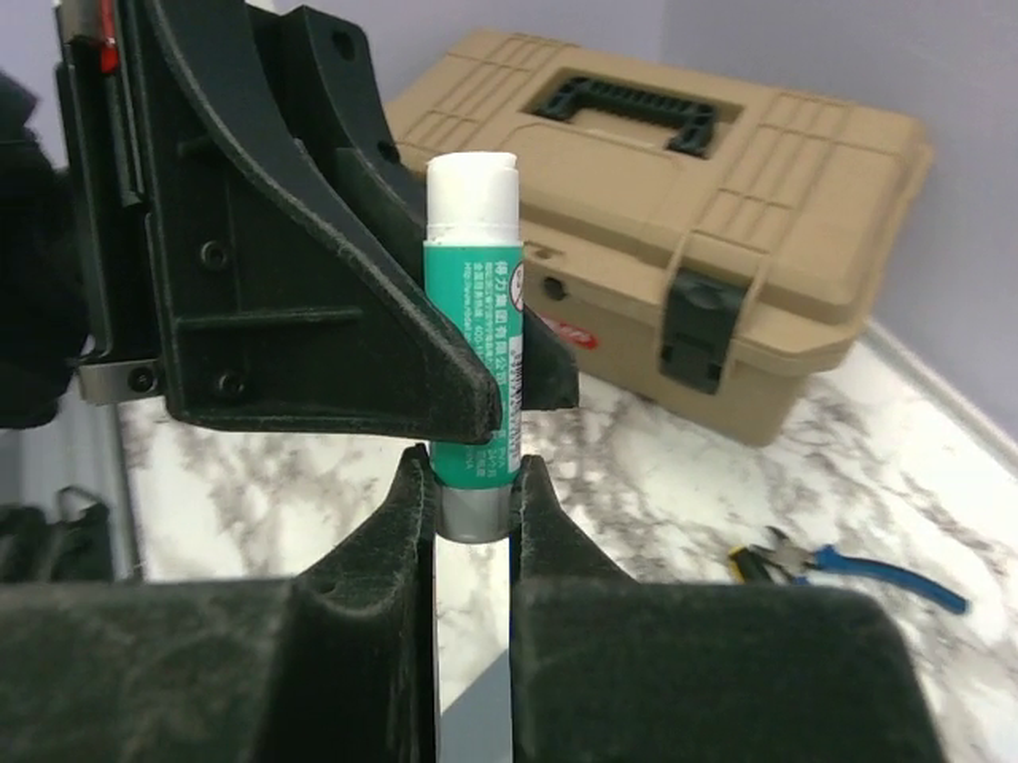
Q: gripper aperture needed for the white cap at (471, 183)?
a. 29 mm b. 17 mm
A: b
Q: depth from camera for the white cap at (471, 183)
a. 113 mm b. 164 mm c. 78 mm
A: a
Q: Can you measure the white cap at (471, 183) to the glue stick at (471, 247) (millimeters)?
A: 11 mm
